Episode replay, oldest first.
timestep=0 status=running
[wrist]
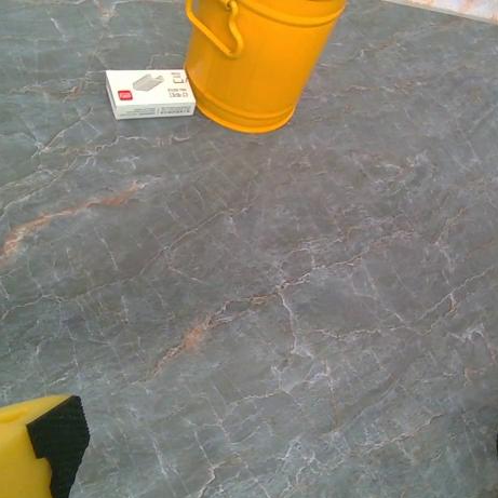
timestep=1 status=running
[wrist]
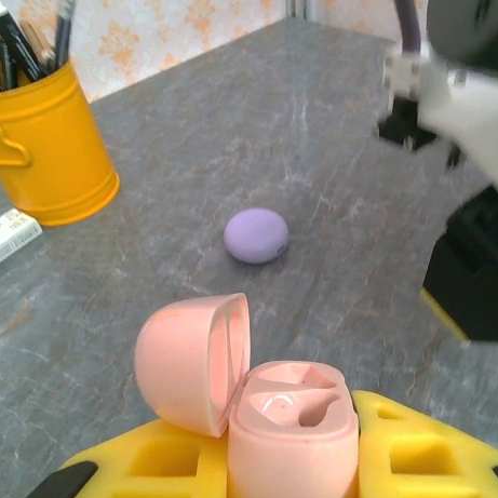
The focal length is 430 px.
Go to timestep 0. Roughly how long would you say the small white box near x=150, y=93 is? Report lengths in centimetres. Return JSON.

{"answer_cm": 6}

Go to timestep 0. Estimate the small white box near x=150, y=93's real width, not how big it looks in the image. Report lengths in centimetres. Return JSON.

{"answer_cm": 3}

